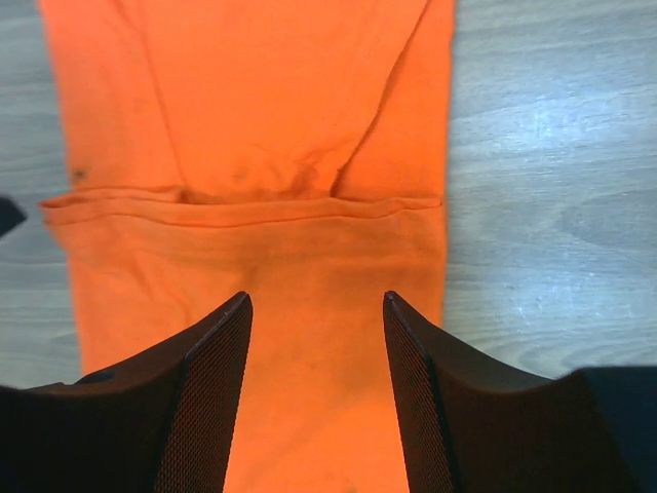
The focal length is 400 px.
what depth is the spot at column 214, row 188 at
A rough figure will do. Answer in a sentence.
The distance from the camera to the spot at column 214, row 188 is 0.22 meters.
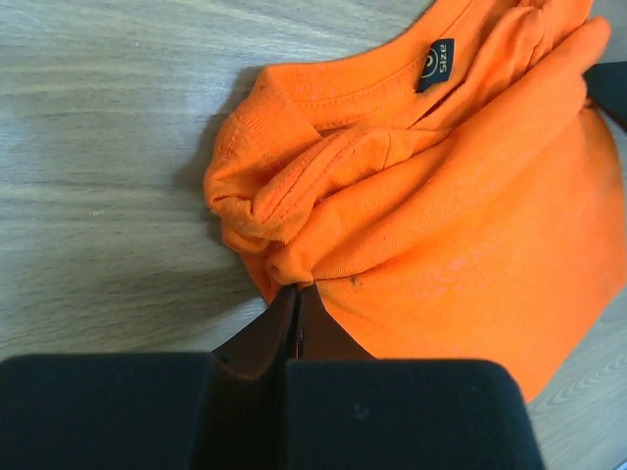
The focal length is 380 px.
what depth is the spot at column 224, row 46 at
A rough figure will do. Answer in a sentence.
The distance from the camera to the spot at column 224, row 46 is 0.12 meters.
